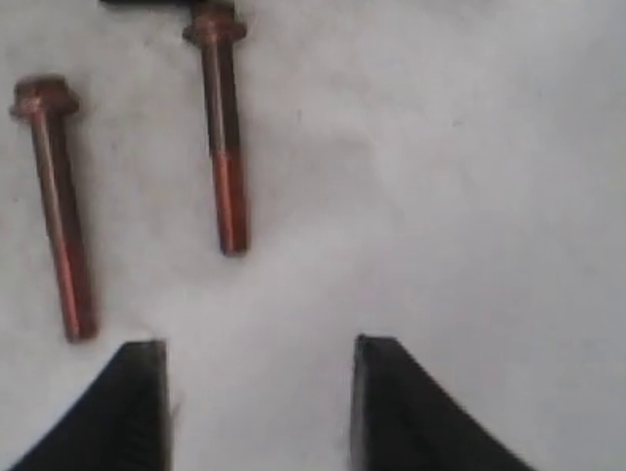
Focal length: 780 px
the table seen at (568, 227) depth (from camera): 10.4 inches
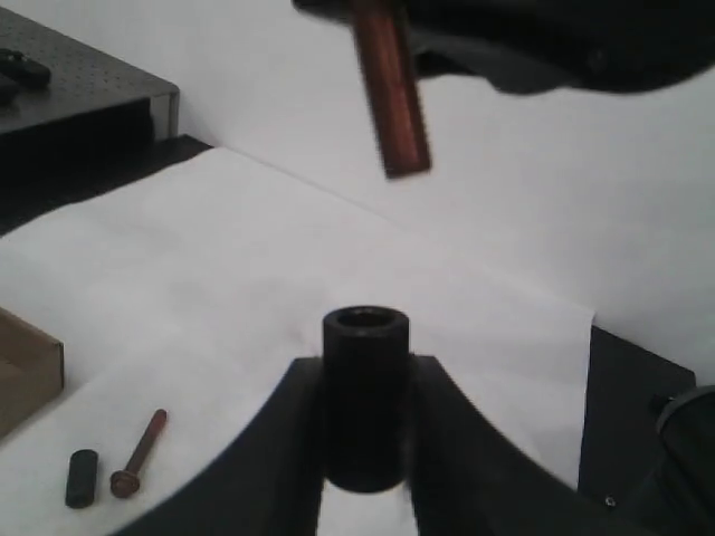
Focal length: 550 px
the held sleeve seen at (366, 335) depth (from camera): 4.0 inches
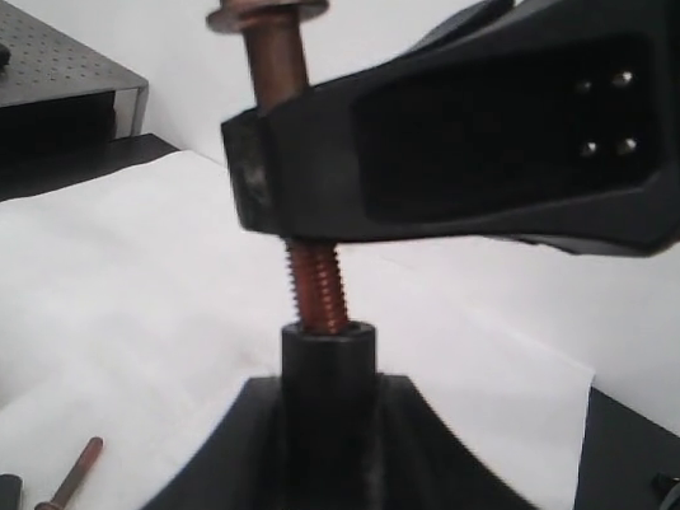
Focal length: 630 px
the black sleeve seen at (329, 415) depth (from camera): 4.1 inches
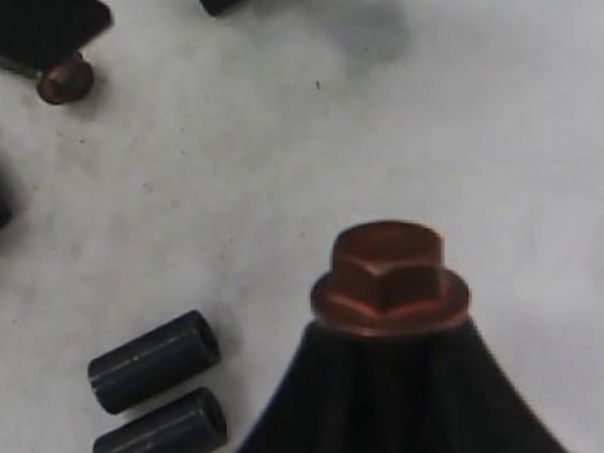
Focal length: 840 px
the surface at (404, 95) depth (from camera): 10.9 inches
